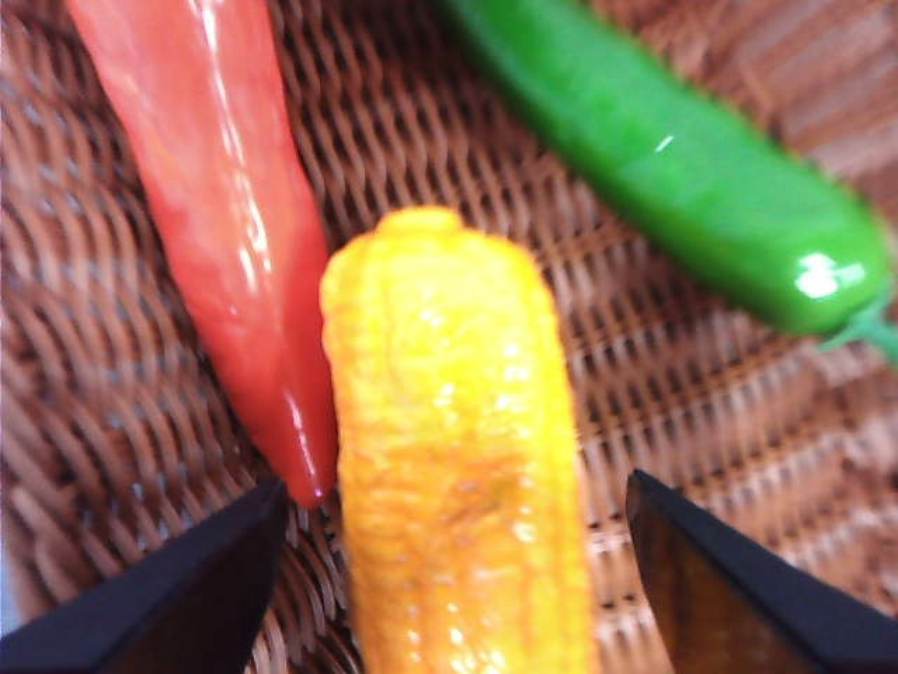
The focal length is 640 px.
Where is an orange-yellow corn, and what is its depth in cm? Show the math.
Pixel: (451, 465)
Endpoints: (339, 456), (576, 433)
Size in the image = √((576 - 339)² + (456 - 433)²) = 238 px
Actual size ≈ 4.5 cm
Depth = focal length · actual size / size in the image = 640 · 4.5 / 238 = 12.1 cm
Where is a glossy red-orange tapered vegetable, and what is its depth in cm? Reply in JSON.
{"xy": [226, 226], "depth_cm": 13.2}
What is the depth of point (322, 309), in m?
0.125
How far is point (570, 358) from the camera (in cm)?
16.3
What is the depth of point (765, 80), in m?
0.163
